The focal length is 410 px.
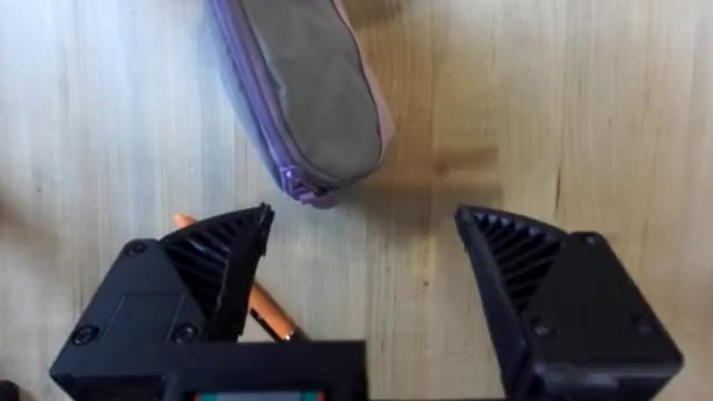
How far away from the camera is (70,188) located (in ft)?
0.915

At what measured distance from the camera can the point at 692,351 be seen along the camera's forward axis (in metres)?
0.301

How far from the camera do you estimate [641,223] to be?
29.2cm

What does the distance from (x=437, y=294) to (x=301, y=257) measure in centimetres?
10.1

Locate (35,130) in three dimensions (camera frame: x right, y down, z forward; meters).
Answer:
(-0.222, -0.044, 0.276)

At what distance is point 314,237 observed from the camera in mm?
286

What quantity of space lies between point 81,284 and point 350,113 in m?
0.226

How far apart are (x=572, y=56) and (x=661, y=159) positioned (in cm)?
9.8

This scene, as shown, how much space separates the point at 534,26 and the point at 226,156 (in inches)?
9.05

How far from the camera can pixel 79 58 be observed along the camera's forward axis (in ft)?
0.899

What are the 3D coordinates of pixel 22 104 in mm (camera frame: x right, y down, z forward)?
(-229, -62, 275)

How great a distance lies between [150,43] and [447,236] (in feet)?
0.795

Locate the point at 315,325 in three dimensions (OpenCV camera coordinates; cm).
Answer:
(-3.3, 9.4, 29.1)

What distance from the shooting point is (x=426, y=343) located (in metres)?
0.295

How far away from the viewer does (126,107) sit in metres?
0.277

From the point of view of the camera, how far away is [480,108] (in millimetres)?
283

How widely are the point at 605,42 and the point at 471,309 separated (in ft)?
0.685

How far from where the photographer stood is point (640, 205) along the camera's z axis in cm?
29.1
